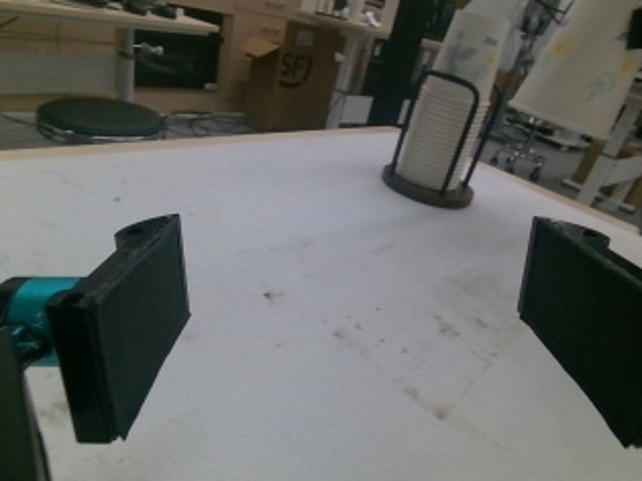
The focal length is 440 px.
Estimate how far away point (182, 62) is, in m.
2.795
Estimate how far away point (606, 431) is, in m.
0.235
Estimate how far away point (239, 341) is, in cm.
23.7
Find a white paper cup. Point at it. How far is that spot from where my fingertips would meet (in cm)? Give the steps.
Where the fingertips would meet: pixel (351, 265), depth: about 11.4 cm
White paper cup: pixel (573, 90), depth: about 29.0 cm
Ahead = object depth - fingertip depth = 29.0 - 11.4 = 17.6 cm
Right of the fingertips: about 16.2 cm
Down from the fingertips: about -10.4 cm
Straight-line distance = sqrt(ahead^2 + right^2 + down^2) = sqrt(17.6^2 + 16.2^2 + (-10.4)^2) = 26.1 cm
